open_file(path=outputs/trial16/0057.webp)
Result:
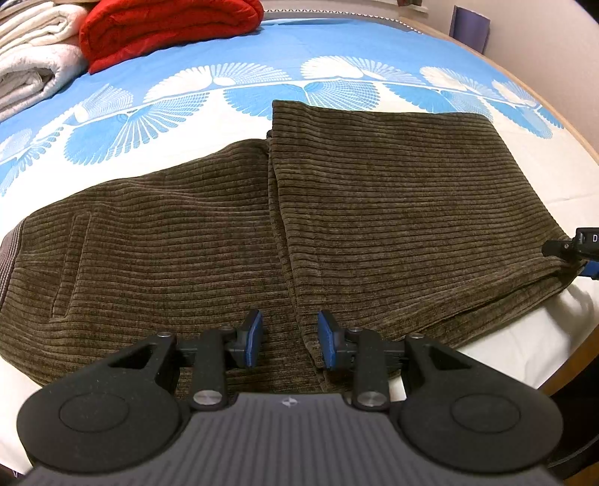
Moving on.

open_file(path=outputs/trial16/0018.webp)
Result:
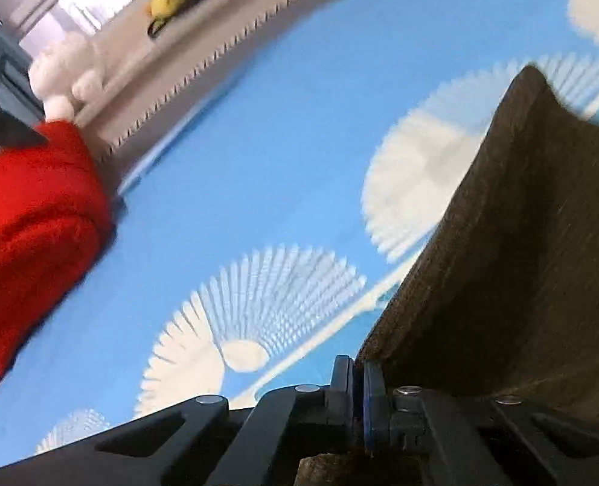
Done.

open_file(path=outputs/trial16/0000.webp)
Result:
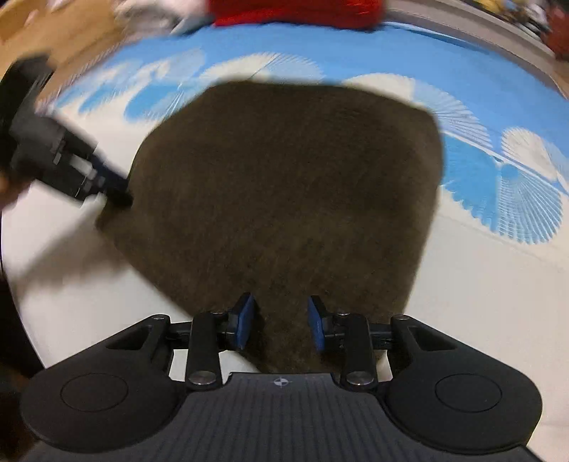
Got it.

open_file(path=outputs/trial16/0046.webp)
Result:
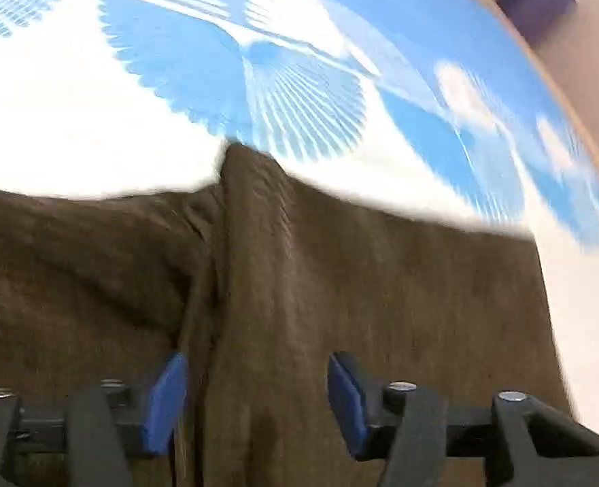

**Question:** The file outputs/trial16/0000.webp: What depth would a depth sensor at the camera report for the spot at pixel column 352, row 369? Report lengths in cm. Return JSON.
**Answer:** {"estimate_cm": 6.1}

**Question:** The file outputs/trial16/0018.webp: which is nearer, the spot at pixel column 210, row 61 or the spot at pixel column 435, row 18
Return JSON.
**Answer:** {"estimate": "spot at pixel column 435, row 18"}

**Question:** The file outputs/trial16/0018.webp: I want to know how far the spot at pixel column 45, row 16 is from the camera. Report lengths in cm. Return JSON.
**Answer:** {"estimate_cm": 147.5}

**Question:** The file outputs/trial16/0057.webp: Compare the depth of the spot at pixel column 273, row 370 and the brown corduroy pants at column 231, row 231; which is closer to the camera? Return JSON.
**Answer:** {"estimate": "spot at pixel column 273, row 370"}

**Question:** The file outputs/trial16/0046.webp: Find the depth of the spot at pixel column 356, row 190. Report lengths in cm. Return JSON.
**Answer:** {"estimate_cm": 35.0}

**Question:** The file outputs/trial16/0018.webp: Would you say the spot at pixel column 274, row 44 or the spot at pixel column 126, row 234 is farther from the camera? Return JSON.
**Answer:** {"estimate": "spot at pixel column 274, row 44"}

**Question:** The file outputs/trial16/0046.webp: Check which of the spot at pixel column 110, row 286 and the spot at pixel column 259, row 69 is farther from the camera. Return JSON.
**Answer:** {"estimate": "spot at pixel column 259, row 69"}

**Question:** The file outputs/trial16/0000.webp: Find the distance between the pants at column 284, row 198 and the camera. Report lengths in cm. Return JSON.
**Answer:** {"estimate_cm": 19.7}

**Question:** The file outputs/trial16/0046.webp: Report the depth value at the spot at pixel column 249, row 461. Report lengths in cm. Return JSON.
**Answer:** {"estimate_cm": 15.8}

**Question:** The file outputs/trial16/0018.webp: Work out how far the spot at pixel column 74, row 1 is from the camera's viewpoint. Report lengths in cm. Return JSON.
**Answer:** {"estimate_cm": 150.1}

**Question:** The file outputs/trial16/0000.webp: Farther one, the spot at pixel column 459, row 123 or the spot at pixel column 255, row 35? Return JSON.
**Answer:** {"estimate": "spot at pixel column 255, row 35"}

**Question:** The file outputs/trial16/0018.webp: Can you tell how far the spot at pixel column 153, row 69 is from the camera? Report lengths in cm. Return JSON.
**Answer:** {"estimate_cm": 101.4}

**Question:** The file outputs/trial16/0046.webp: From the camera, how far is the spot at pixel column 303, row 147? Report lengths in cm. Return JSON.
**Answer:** {"estimate_cm": 34.5}

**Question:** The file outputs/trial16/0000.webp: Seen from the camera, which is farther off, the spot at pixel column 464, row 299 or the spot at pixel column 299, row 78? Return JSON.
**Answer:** {"estimate": "spot at pixel column 299, row 78"}

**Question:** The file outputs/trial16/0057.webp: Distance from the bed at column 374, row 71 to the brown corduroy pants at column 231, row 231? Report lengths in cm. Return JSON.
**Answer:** {"estimate_cm": 47.9}

